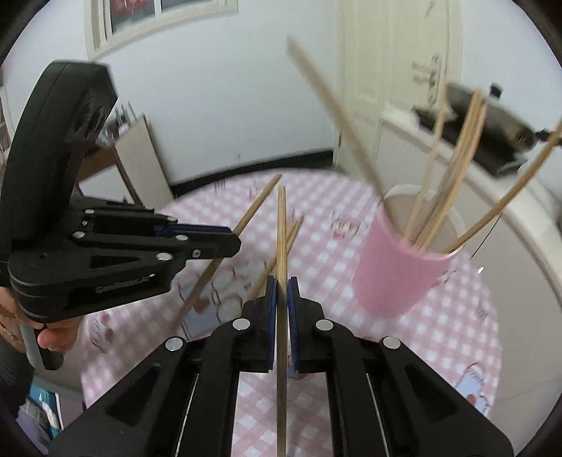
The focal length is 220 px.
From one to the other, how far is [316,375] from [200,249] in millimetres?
151

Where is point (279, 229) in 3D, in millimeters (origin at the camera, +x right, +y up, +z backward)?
(0, 0, -146)

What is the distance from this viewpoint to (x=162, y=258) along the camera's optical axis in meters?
0.087

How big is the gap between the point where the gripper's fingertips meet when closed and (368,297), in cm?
11.1

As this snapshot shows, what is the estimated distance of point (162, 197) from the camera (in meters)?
1.269

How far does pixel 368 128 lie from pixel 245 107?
818mm

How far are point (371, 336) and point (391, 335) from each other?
0.023 metres

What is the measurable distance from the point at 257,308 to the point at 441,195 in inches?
6.95

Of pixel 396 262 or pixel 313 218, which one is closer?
pixel 396 262

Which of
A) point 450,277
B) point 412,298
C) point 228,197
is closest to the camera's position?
point 412,298

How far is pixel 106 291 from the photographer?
0.208 ft

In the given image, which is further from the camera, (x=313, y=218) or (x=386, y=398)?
(x=313, y=218)

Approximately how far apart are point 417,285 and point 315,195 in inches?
8.87

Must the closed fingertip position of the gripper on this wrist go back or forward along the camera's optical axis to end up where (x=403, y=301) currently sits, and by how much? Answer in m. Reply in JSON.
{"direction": "forward", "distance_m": 0.039}

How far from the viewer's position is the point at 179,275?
0.248 m

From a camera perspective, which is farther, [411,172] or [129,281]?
[411,172]

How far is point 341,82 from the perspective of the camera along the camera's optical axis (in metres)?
1.237

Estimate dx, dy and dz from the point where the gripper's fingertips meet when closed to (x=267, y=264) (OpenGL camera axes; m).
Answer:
(-0.015, -0.005, -0.126)

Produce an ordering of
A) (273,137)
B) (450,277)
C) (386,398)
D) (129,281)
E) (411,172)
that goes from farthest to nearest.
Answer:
(273,137) → (411,172) → (450,277) → (129,281) → (386,398)

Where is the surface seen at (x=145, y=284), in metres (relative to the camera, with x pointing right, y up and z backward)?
(-0.061, -0.025, -0.083)

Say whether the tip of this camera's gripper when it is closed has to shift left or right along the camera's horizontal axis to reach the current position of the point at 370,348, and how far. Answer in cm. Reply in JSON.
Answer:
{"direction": "right", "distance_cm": 3.3}

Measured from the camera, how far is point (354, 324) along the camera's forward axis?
0.196 meters

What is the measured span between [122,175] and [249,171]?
1011 mm

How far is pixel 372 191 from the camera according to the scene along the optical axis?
341 mm

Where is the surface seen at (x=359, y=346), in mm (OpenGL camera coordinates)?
(29, -41, -66)

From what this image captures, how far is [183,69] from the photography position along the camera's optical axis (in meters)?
0.988

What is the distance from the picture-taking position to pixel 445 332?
170 mm
